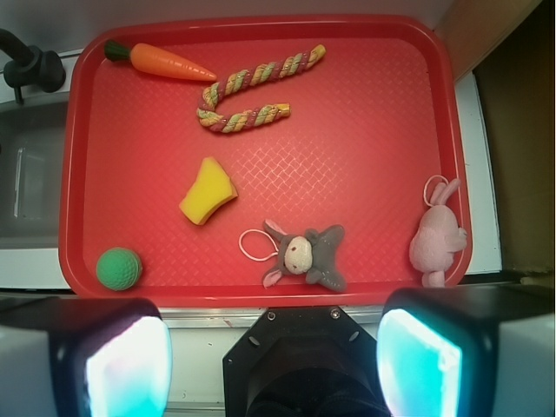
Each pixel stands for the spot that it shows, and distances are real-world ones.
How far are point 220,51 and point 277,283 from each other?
302mm

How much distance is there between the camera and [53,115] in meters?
0.357

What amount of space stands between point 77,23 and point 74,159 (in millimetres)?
185

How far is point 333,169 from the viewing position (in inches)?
13.83

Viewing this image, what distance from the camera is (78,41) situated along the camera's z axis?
365 millimetres

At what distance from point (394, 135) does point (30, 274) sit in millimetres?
489

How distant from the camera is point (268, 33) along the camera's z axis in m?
0.363

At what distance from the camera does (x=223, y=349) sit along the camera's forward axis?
330 millimetres

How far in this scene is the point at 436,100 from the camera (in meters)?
0.358

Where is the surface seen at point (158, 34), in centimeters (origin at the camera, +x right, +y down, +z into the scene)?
(-13.7, -23.1, 35.7)

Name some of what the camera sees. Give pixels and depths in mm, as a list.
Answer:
- green ball (118, 268): 295 mm
- pink plush bunny (437, 235): 309 mm
- toy carrot (164, 61): 346 mm
- yellow sponge wedge (207, 191): 314 mm
- red tray (78, 174): 338 mm
- grey plush mouse (306, 254): 287 mm

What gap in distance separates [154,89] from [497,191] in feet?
1.525

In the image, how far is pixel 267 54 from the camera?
1.200ft

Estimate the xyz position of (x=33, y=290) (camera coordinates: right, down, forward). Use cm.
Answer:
(-28.8, 9.7, 33.5)

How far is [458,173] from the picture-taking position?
1.090ft
